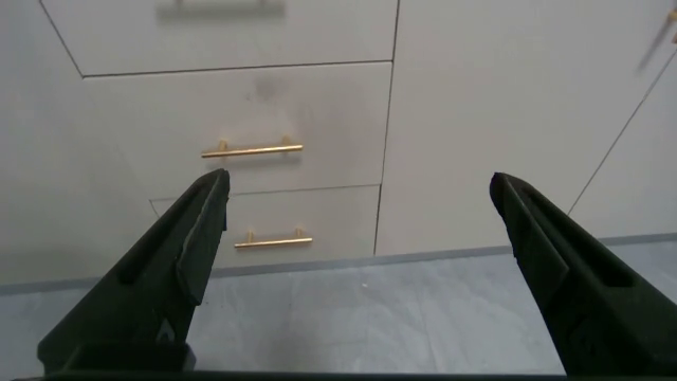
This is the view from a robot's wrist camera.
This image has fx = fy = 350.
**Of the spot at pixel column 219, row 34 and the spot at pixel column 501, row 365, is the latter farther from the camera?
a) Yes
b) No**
a)

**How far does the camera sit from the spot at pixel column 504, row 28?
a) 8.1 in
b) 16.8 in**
b)

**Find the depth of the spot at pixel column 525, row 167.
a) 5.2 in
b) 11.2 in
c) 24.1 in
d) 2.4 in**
c)

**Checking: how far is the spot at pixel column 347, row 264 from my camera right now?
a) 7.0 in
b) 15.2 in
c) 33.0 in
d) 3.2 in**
c)

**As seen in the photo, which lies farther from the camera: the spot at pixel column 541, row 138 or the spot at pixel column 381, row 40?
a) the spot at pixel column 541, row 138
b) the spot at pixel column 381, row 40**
a)

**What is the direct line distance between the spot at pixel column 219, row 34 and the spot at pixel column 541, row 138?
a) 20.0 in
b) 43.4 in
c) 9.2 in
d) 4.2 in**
a)

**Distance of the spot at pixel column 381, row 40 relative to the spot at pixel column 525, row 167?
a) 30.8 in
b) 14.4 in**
b)

